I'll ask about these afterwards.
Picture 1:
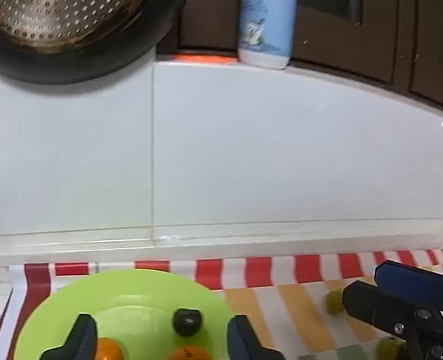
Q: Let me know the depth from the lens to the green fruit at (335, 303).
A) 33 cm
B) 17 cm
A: A
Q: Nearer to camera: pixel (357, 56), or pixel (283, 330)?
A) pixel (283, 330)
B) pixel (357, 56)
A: A
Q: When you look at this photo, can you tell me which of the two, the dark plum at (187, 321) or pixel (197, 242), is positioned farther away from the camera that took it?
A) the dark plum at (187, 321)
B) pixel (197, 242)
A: B
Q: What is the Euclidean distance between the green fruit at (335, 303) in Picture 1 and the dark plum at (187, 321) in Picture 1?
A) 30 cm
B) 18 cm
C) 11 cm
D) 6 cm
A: B
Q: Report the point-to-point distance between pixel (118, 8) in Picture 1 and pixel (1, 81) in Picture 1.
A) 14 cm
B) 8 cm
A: A
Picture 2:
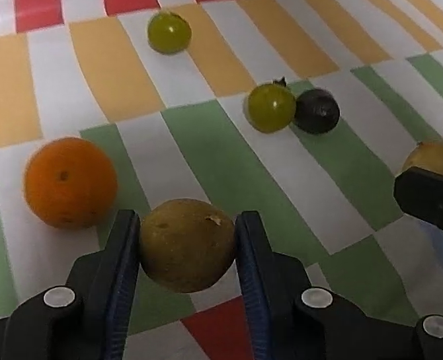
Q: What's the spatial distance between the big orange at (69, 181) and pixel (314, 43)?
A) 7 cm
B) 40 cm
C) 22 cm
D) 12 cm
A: C
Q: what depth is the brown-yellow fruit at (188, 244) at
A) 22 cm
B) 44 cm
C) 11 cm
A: C
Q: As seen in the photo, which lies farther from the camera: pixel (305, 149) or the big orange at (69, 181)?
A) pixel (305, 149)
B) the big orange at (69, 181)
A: A
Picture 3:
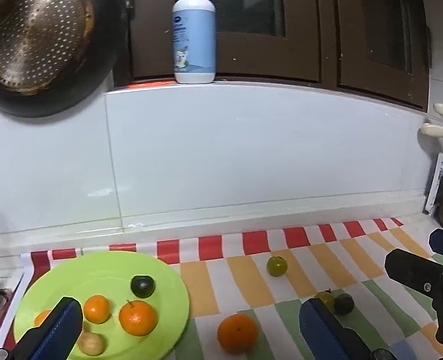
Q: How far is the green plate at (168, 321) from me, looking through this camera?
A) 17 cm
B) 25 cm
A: B
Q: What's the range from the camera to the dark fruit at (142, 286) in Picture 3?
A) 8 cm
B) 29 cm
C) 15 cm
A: B
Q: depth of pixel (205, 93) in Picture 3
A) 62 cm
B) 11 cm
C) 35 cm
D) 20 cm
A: C
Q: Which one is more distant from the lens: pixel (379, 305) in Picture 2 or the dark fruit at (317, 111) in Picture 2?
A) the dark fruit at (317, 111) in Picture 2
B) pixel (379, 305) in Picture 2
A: A
